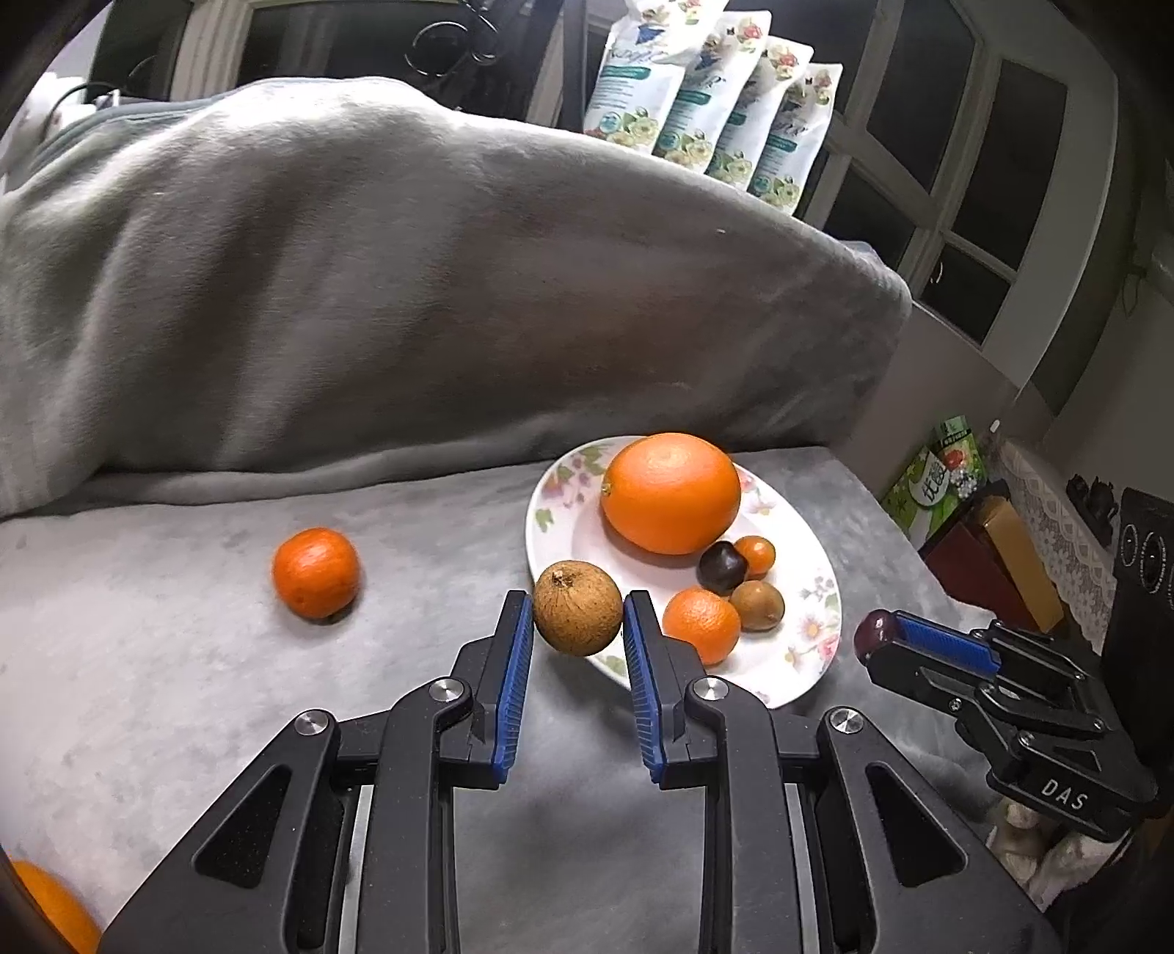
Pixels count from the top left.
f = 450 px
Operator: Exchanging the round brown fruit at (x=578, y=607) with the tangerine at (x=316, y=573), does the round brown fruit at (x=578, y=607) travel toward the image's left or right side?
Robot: Left.
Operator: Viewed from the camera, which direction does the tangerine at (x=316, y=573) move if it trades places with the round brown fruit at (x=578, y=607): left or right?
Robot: Right.
